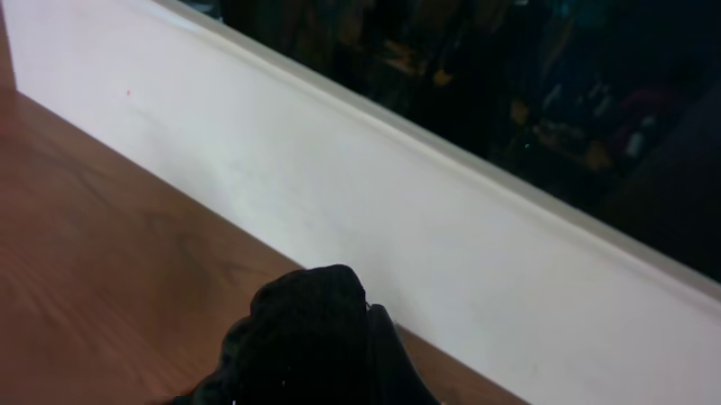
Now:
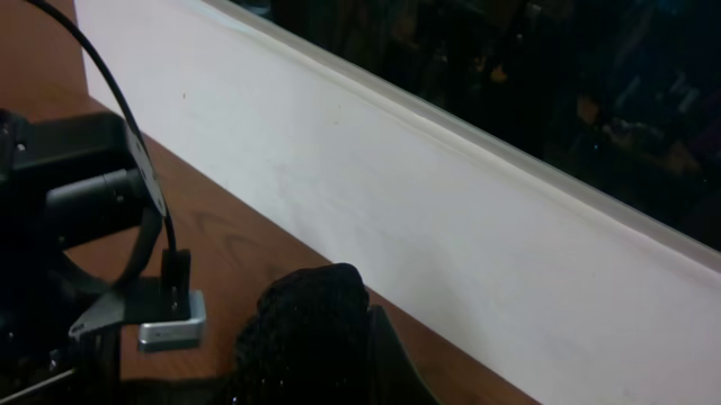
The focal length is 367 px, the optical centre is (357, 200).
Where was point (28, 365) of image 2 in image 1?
moved
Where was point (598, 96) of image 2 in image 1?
[528, 99]
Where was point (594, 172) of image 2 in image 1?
[526, 168]
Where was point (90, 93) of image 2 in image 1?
[19, 89]
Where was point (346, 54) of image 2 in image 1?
[297, 54]
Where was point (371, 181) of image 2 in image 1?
[323, 179]
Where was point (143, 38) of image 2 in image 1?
[82, 31]
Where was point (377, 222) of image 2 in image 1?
[330, 218]
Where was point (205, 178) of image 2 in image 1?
[153, 177]
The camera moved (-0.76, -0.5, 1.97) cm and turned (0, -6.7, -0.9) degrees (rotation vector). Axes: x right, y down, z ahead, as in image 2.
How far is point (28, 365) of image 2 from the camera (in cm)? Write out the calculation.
Same point in image 1: it moved, so can't triangulate
Depth by eye ≈ 21.7 cm
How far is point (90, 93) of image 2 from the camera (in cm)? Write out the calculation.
Same point in image 1: (19, 89)
Lens distortion: small
With the camera's turn undone = (19, 89) rotated by (0, 6.7, 0.9) degrees = (92, 95)
Parallax in x = 92 − 90 = 2 px, too small to triangulate
Depth by eye ≈ 94.4 cm
